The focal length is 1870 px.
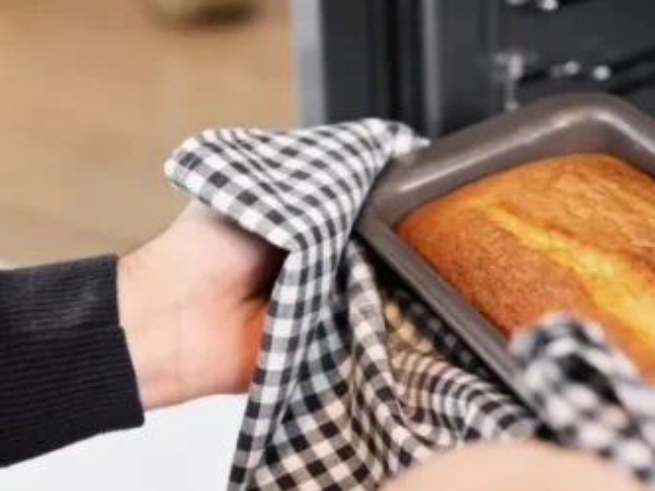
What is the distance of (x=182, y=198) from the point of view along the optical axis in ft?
4.59

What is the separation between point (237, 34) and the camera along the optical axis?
6.06 feet

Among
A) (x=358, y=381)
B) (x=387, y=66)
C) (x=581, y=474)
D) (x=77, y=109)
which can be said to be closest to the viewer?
(x=581, y=474)

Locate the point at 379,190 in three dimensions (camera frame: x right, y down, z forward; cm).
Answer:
(3, -3, 92)

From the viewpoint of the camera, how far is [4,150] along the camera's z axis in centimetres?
155

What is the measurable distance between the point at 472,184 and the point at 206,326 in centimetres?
16

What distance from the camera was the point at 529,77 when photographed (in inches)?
45.9

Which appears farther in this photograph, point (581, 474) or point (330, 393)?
point (330, 393)

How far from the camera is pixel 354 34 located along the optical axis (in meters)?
1.12

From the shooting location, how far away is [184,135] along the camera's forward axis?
155 cm

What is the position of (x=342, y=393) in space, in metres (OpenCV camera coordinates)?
(0.01, 0.07, 0.89)

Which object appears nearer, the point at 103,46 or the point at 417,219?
the point at 417,219

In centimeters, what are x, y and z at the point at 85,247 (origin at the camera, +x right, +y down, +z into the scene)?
(-17, 0, 135)

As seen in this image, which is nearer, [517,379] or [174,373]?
[517,379]

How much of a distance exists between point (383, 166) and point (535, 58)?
0.27 metres

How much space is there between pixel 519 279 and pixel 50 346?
252 mm

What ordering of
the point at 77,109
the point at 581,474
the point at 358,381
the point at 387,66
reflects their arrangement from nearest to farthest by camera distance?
the point at 581,474 < the point at 358,381 < the point at 387,66 < the point at 77,109

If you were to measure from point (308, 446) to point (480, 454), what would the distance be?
0.22 meters

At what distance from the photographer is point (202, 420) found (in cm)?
126

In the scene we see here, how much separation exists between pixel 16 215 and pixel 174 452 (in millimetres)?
240

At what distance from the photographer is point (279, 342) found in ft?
2.86

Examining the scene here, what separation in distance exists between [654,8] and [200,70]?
598 millimetres

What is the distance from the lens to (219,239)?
96cm
